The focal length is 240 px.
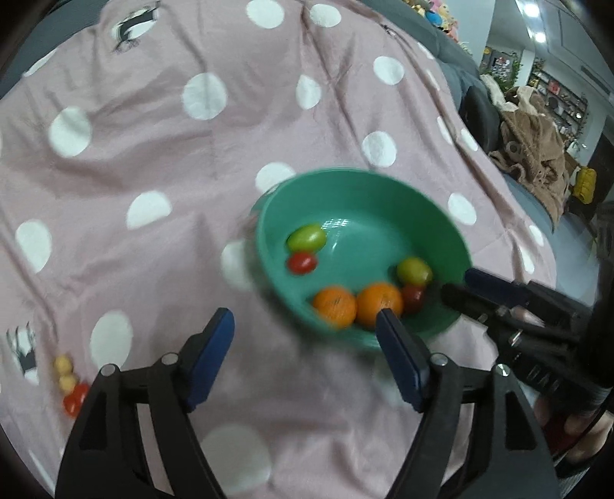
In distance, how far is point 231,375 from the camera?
17.8cm

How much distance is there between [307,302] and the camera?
0.23m

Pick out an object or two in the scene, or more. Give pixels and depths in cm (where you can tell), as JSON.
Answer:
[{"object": "green tomato", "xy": [306, 237], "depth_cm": 25.7}, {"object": "yellow-green tomato", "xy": [413, 270], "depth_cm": 23.6}, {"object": "brown robe", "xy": [533, 154]}, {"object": "green bowl", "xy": [365, 177], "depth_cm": 26.7}]

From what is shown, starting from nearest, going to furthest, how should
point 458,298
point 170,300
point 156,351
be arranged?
point 458,298 → point 156,351 → point 170,300

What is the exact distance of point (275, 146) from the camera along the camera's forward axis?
1.205 feet

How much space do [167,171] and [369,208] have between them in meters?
0.29

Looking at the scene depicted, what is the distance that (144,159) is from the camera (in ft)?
0.80

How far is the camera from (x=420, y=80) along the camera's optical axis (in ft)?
1.25

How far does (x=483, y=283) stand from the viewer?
14.7 centimetres

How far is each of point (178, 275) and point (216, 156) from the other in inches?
7.47

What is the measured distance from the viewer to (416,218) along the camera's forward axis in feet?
0.87

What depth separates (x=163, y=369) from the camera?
0.211ft

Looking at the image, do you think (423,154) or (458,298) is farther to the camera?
(423,154)

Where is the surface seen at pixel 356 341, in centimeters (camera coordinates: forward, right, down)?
(13.5, 3.0, 5.6)

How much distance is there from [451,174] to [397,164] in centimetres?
12.2

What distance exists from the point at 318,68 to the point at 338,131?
0.465ft

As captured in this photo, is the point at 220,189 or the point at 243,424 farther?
the point at 220,189

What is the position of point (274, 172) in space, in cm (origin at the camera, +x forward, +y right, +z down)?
(36.9, -5.3, -12.9)
